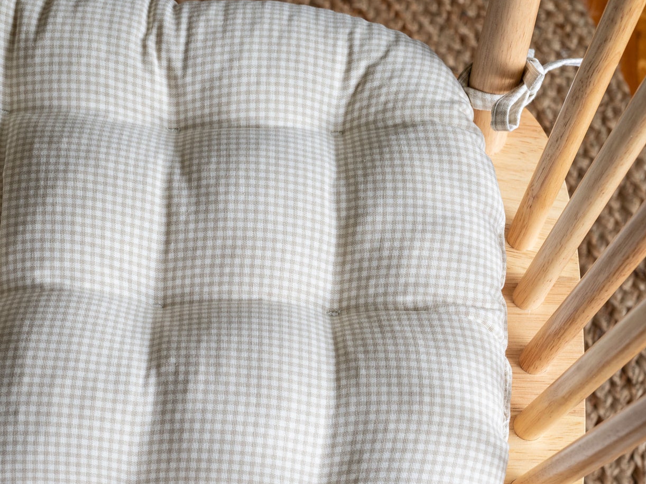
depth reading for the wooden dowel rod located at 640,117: 69.9cm
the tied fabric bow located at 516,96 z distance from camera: 82.4cm
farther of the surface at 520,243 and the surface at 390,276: The surface at 520,243
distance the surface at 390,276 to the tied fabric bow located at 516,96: 15.8cm
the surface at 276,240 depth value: 77.3cm
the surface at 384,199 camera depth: 78.5cm
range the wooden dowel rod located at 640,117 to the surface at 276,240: 24.3cm
